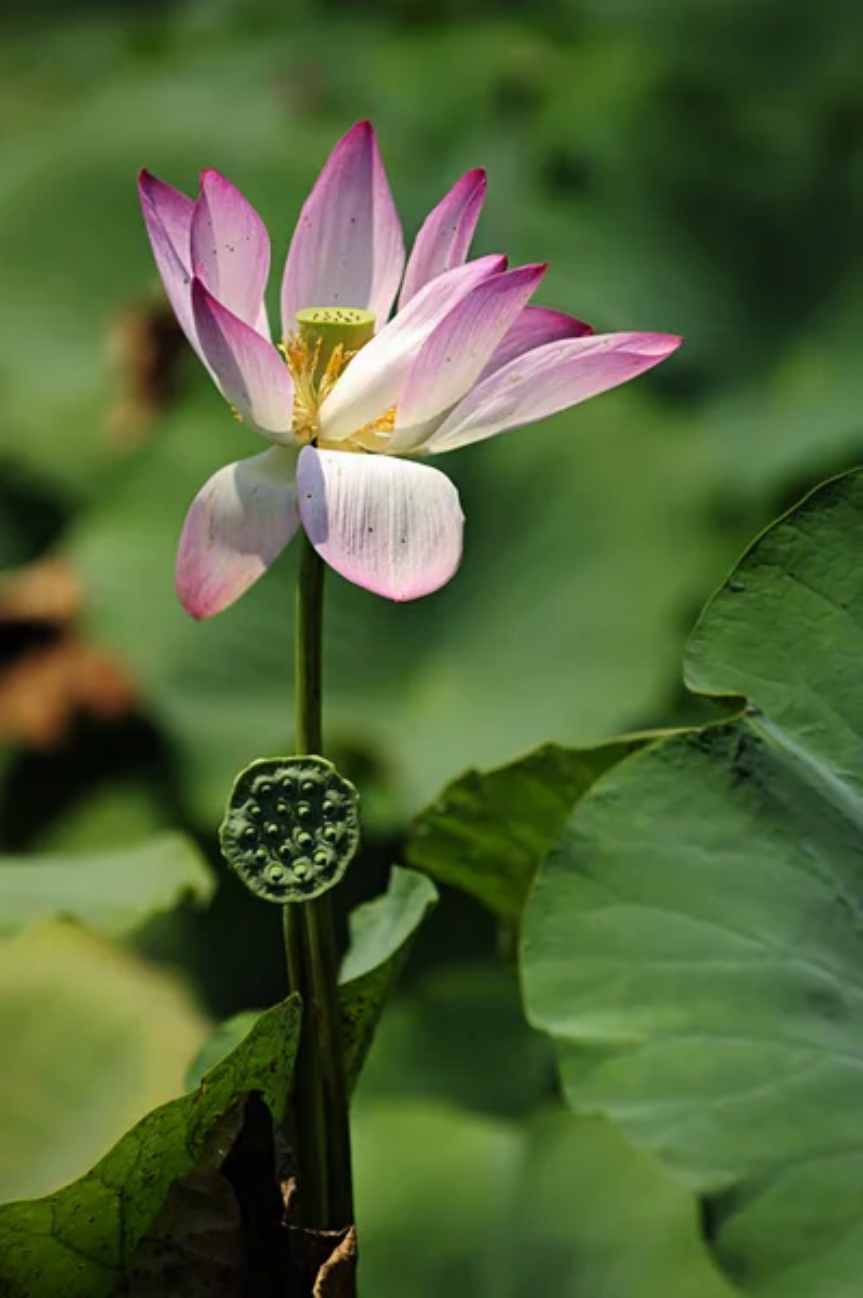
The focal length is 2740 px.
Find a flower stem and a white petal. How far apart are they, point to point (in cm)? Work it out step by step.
Flower stem: at (316, 961), depth: about 109.8 cm
White petal: at (236, 531), depth: about 105.6 cm
Gap in the image plane: about 17.3 cm
Depth gap = 109.8 - 105.6 = 4.2 cm
Distance = sqrt(gap in the image plane^2 + depth gap^2) = sqrt(17.3^2 + 4.2^2) = 17.8 cm
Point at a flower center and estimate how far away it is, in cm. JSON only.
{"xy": [321, 358], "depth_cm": 111.2}
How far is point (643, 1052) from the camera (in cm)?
119.7
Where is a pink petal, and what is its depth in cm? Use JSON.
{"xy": [550, 383], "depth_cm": 107.1}
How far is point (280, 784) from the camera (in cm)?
103.7
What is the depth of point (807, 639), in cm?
122.6
